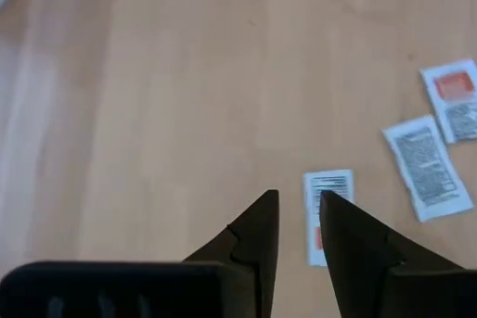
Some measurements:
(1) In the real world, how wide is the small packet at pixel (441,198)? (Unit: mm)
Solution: About 31 millimeters.
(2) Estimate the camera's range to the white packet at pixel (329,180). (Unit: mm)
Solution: About 205 millimeters.
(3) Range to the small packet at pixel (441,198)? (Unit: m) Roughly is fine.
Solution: About 0.19 meters.
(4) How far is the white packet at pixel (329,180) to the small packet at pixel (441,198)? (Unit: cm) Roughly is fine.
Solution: About 7 centimeters.
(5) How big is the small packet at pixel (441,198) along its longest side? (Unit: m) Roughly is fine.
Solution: About 0.06 meters.
